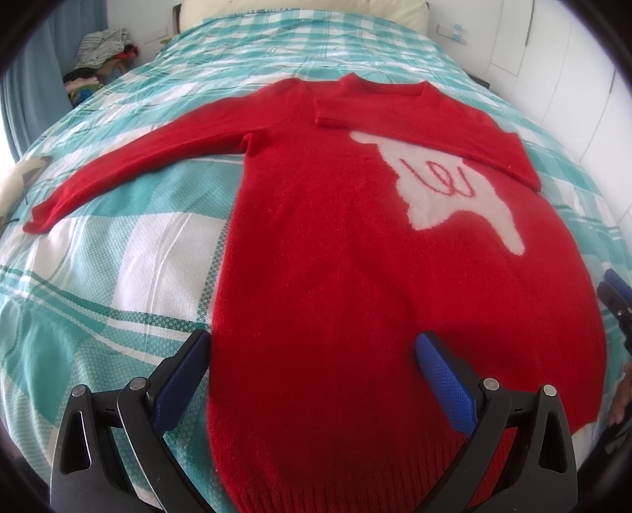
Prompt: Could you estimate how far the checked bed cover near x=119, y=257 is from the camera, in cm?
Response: About 13.1 cm from the camera.

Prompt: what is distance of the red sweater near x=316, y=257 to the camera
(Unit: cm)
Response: Estimated at 13.1 cm.

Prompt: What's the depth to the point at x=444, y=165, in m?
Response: Its depth is about 0.192 m.

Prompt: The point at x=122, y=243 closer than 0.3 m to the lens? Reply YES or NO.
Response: YES

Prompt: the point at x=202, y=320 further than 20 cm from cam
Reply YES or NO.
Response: NO

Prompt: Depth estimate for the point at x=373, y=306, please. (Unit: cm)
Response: The camera is 11.4 cm from the point at x=373, y=306.

